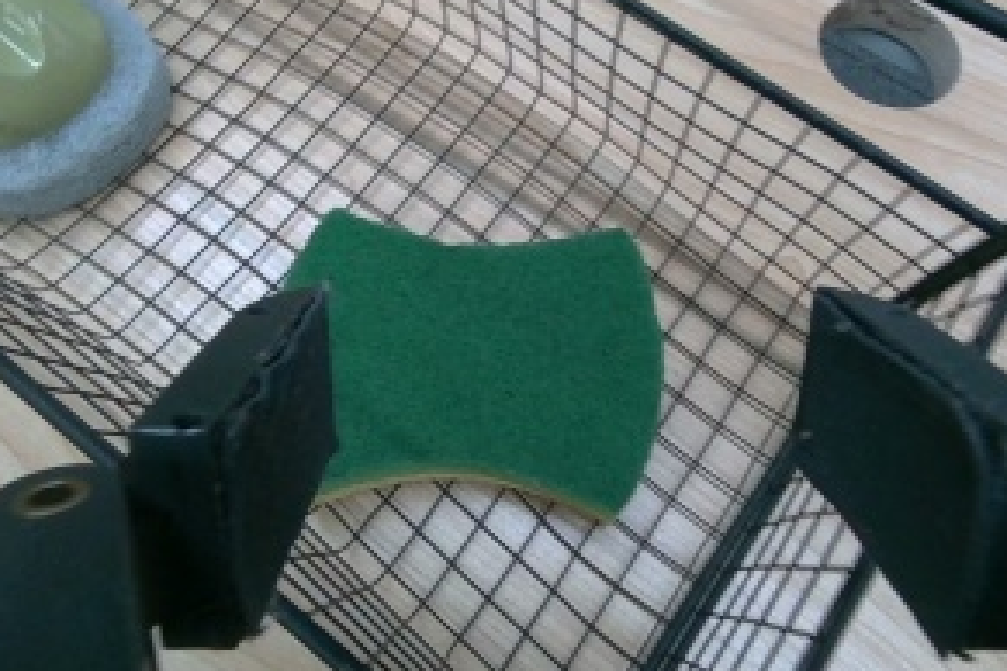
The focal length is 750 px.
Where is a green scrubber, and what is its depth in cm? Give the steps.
Location: (496, 340)
Endpoints: (466, 474), (480, 246)
Size in the image = √((480 − 466)² + (474 − 246)²) = 228 px
Physical size ≈ 5.9 cm
Distance = focal length × physical size ÷ size in the image = 750 × 5.9 ÷ 228 = 19.4 cm
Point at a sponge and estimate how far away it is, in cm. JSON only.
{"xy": [22, 171], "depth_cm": 21.5}
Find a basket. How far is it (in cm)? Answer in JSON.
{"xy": [437, 88], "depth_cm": 25.3}
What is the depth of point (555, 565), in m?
0.198
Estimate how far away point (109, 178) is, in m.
0.232
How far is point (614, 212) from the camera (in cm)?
23.7
